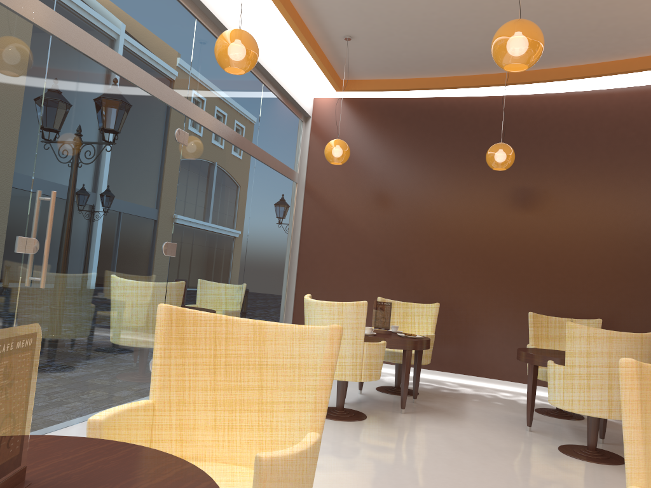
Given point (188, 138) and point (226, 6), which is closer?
point (188, 138)

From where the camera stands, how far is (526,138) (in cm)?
729

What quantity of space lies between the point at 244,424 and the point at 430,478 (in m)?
1.88

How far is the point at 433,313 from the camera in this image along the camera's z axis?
637 cm

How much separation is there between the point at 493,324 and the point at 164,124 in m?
4.76

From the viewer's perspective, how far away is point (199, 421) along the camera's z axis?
2073 mm

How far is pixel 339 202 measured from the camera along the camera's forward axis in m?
8.02

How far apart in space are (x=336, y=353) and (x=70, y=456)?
0.82 m

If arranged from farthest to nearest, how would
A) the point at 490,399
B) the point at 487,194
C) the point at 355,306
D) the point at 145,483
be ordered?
the point at 487,194, the point at 490,399, the point at 355,306, the point at 145,483

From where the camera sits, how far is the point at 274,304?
757 centimetres

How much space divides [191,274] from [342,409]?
188 cm

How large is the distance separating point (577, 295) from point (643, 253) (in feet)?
2.83

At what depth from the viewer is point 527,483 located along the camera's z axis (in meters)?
3.55

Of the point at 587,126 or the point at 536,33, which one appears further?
the point at 587,126

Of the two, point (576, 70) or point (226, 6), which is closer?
point (226, 6)

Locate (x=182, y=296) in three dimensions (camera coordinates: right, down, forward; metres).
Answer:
(-1.32, 0.48, 5.21)

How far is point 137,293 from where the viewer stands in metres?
4.51

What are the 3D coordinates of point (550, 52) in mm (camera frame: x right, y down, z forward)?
(2586, -2206, 6488)

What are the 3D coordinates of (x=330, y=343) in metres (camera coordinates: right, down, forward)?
(0.02, 0.32, 1.83)

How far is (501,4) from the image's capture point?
18.1 ft

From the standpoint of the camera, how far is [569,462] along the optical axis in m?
4.10

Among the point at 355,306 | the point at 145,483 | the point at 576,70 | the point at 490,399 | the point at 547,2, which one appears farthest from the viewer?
the point at 576,70

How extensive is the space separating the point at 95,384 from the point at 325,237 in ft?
14.5
